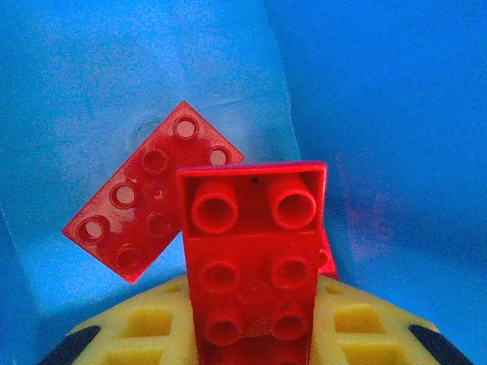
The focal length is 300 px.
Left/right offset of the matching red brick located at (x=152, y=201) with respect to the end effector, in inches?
Left 1.4 in
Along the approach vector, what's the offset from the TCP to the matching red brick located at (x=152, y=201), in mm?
24 mm
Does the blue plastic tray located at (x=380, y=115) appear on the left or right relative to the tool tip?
Right
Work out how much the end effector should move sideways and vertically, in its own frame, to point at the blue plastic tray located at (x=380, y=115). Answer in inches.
Right 1.5 in / up 2.0 in
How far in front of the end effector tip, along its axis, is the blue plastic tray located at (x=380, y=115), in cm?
2.0 cm
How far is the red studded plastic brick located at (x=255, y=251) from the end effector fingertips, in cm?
3.3 cm
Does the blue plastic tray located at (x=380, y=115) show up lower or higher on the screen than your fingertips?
Higher
